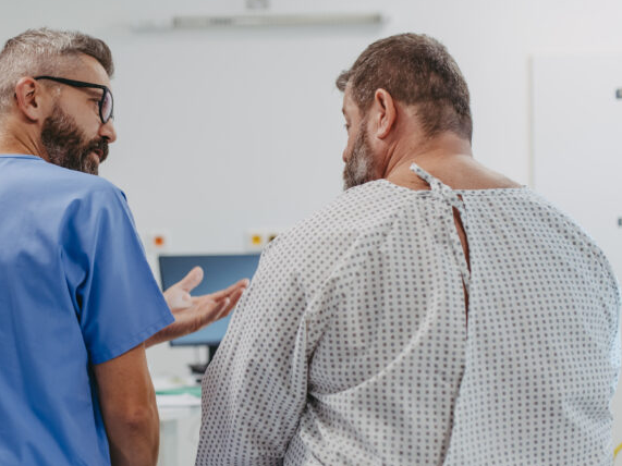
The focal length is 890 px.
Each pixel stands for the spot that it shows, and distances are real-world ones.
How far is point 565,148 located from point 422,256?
117 inches

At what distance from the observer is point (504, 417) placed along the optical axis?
45.4 inches

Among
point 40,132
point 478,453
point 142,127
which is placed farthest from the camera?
point 142,127

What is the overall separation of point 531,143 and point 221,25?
4.68 feet

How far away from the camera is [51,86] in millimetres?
1396

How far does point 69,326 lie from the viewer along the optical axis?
3.89ft

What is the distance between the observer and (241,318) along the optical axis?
4.02 feet

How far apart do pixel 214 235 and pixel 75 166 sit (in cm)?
242

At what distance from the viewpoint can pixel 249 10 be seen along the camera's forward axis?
153 inches

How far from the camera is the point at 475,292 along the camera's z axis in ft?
3.77

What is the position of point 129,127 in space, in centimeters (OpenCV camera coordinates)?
(-79, -46, 384)

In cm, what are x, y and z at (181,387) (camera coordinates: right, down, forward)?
(-43, 52, 294)

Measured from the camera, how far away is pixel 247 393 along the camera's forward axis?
3.90 feet

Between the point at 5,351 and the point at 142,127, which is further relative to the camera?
the point at 142,127

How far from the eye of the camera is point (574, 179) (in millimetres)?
3945

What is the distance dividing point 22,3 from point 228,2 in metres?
0.89

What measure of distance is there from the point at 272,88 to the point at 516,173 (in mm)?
1118

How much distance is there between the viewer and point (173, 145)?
152 inches

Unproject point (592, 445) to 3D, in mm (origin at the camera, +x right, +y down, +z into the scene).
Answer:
(371, 283, 1221)

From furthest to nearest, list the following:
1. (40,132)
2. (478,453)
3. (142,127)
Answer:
(142,127), (40,132), (478,453)

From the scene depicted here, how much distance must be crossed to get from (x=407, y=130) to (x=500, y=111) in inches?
107

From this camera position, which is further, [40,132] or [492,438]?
[40,132]

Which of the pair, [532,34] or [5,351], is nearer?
[5,351]
